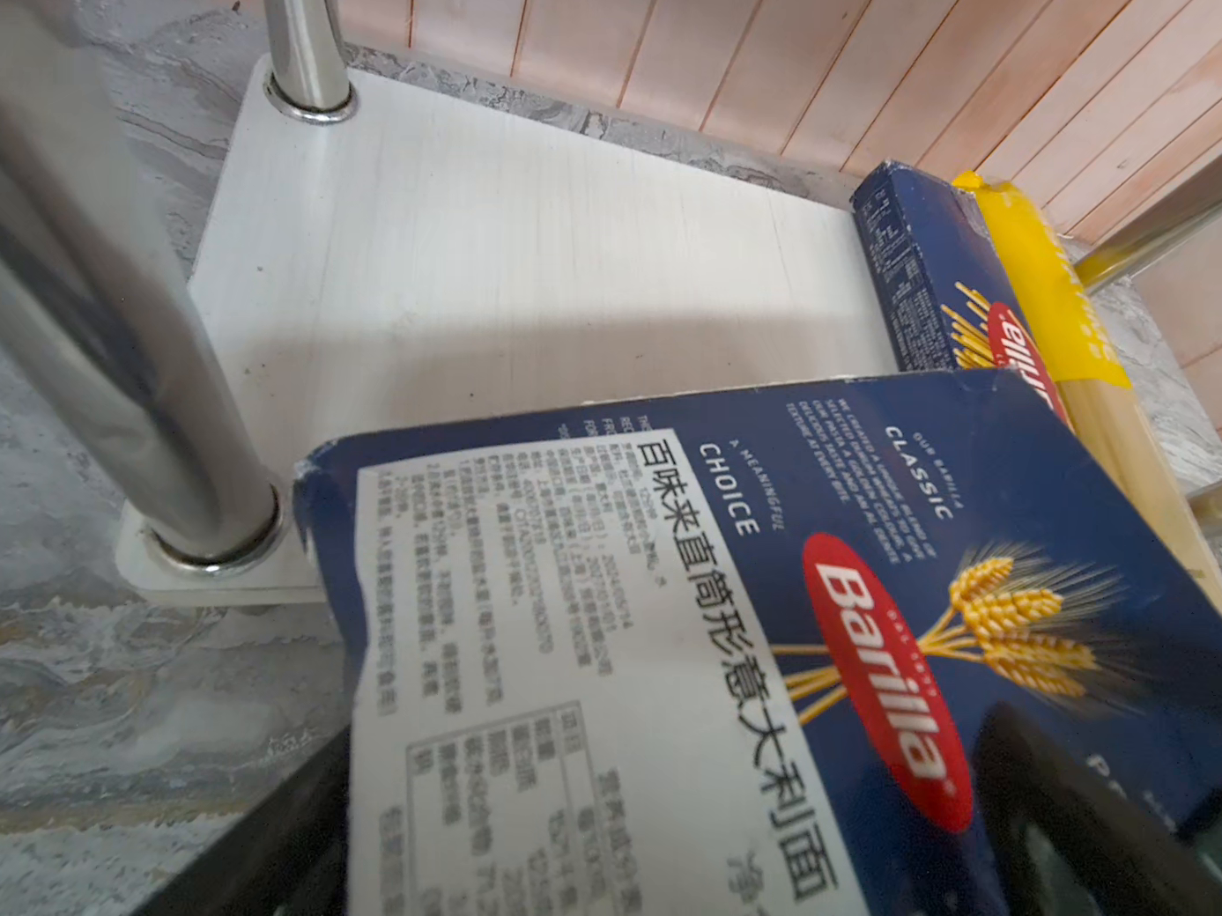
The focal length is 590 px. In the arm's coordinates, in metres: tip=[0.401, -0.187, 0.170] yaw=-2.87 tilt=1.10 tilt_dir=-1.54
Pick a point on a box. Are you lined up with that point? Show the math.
Box: at (771, 638)
Going straight down, the gripper lands at: (687, 735)
Error right in the picture: about 0.012 m
Error up in the picture: about 0.013 m
Picture right, in the arm's axes = (cos(yaw), sin(yaw)) = (cos(-2.87), sin(-2.87)) = (-0.963, -0.268)
Picture up, in the arm's axes = (-sin(yaw), cos(yaw)) = (0.268, -0.963)
Move = error right * picture right + error up * picture up = 0.012 * (-0.963, -0.268) + 0.013 * (0.268, -0.963) = (-0.008, -0.016) m
Target = tip + move = (0.401, -0.187) + (-0.008, -0.016) = (0.393, -0.203) m
Length of the move = sqrt((-0.008)^2 + (-0.016)^2) = 0.018 m
Lined up (within 0.02 m)? 0.018 < 0.02, so yes
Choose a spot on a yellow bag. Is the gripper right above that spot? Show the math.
Yellow bag: at (1034, 260)
Going straight down, the gripper lands at: (687, 735)
Error right in the picture: about 0.247 m
Error up in the picture: about 0.244 m
Picture right, in the arm's axes = (cos(yaw), sin(yaw)) = (cos(-2.87), sin(-2.87)) = (-0.963, -0.268)
Picture up, in the arm's axes = (-sin(yaw), cos(yaw)) = (0.268, -0.963)
Move = error right * picture right + error up * picture up = 0.247 * (-0.963, -0.268) + 0.244 * (0.268, -0.963) = (-0.172, -0.301) m
Target = tip + move = (0.401, -0.187) + (-0.172, -0.301) = (0.229, -0.488) m
Length of the move = sqrt((-0.172)^2 + (-0.301)^2) = 0.347 m
Lined up (within 0.02 m)? 0.347 >= 0.02, so no
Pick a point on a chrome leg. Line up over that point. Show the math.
Chrome leg: at (159, 370)
Going straight down, the gripper lands at: (687, 735)
Error right in the picture: about -0.086 m
Error up in the picture: about 0.043 m
Picture right, in the arm's axes = (cos(yaw), sin(yaw)) = (cos(-2.87), sin(-2.87)) = (-0.963, -0.268)
Picture up, in the arm's axes = (-sin(yaw), cos(yaw)) = (0.268, -0.963)
Move = error right * picture right + error up * picture up = -0.086 * (-0.963, -0.268) + 0.043 * (0.268, -0.963) = (0.094, -0.018) m
Target = tip + move = (0.401, -0.187) + (0.094, -0.018) = (0.495, -0.205) m
Length of the move = sqrt(0.094^2 + (-0.018)^2) = 0.096 m
Lined up to begin with (within 0.02 m)? 0.096 >= 0.02, so no
